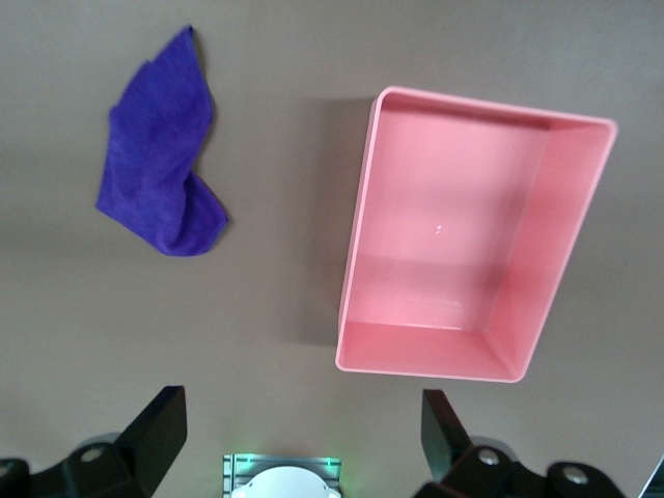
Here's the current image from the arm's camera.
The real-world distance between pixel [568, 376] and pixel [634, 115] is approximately 39.3 cm.
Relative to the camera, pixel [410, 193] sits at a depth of 50.6 cm.
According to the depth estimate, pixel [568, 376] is 63.2 cm from the camera.
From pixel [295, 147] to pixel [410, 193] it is 15.3 cm.
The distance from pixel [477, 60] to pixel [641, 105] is 21.5 cm.
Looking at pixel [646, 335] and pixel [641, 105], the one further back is pixel [646, 335].
